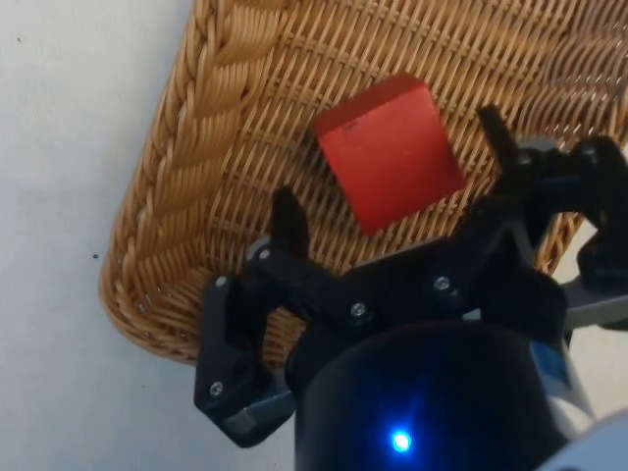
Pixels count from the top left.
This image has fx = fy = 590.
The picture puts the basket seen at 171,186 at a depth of 0.27 m.
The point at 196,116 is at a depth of 0.26 m.
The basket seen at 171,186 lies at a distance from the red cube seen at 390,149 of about 0.10 m.
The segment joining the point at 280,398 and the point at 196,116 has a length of 0.15 m.
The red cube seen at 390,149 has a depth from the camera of 0.25 m.
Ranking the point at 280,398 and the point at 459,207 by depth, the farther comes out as the point at 459,207.
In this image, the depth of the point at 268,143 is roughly 0.30 m.
